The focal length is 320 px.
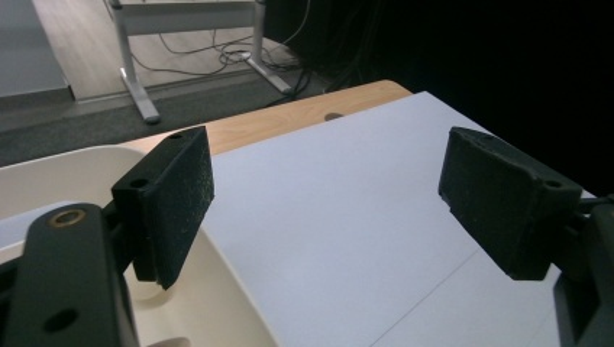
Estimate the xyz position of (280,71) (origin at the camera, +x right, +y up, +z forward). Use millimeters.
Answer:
(-180, 692, 2129)

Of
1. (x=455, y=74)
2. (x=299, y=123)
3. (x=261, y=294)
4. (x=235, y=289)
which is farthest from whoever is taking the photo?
(x=455, y=74)

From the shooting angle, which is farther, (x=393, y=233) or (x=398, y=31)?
(x=398, y=31)

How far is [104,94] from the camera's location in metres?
1.618

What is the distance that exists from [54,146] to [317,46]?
1.458 m

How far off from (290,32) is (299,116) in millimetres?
1601

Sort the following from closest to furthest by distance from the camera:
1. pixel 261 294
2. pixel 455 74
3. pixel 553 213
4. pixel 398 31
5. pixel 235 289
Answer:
pixel 553 213 → pixel 235 289 → pixel 261 294 → pixel 455 74 → pixel 398 31

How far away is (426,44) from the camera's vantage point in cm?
144.0

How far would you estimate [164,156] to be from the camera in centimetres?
8.4

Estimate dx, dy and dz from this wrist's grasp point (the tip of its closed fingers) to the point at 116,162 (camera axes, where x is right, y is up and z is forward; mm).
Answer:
(-136, 3, 108)

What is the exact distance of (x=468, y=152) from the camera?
96 millimetres

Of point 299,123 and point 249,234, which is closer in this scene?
point 249,234

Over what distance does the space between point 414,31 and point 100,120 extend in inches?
60.47

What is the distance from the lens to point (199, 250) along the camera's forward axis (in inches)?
7.64

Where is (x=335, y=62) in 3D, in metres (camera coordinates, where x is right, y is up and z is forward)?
(0.175, 0.681, 1.930)

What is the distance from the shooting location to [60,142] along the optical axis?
4.334 feet

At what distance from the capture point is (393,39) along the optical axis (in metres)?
1.562

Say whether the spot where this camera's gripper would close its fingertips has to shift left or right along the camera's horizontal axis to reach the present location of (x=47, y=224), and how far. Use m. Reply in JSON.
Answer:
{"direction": "left", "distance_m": 0.058}

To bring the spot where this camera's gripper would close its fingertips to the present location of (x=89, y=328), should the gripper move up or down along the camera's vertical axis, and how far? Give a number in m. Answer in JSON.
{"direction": "down", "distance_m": 0.027}

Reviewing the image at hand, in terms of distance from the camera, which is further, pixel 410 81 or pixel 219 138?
pixel 410 81

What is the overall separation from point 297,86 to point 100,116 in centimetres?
108.8

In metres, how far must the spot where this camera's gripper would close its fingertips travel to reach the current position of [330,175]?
0.340

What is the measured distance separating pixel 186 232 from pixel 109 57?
7.459 feet

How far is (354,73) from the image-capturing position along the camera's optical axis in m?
1.670

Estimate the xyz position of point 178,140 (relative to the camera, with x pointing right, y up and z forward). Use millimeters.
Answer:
(-38, 10, 92)

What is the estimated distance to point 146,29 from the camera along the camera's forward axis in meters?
1.568

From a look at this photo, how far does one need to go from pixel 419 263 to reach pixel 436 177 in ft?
0.570
